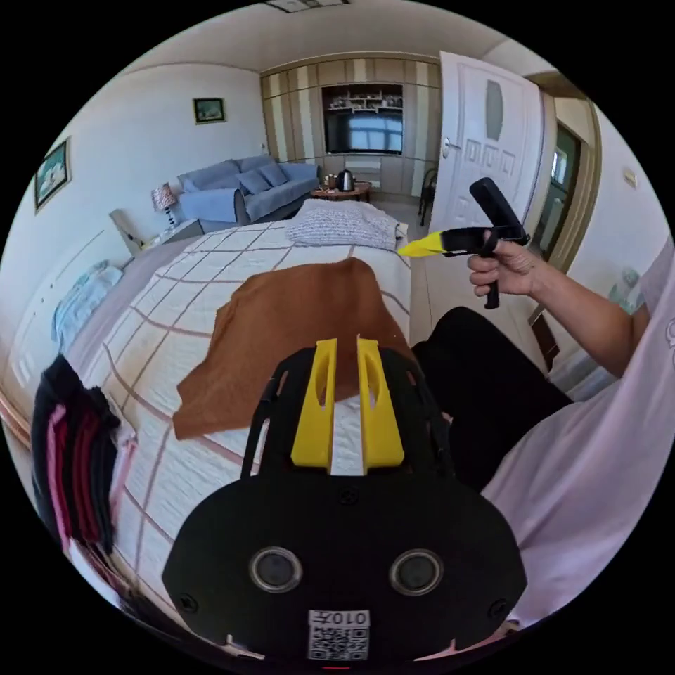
What's the depth to the surface at x=465, y=290 (millimeters)? A rough figure will do. Just the number. 1385
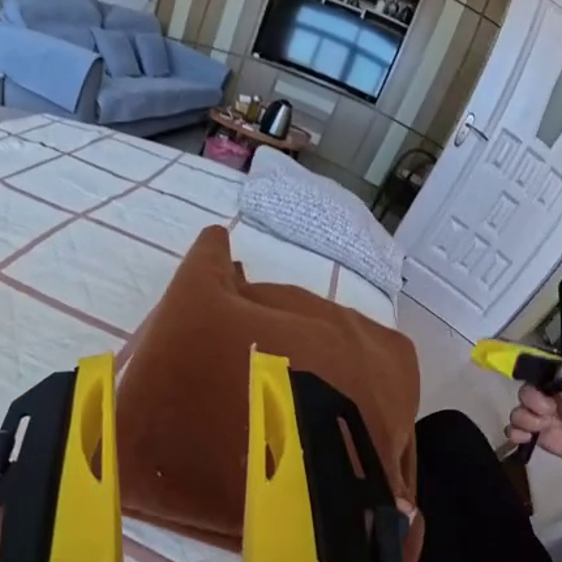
What's the depth to the surface at x=134, y=193 (millimeters)? A rough figure will do. Just the number. 602
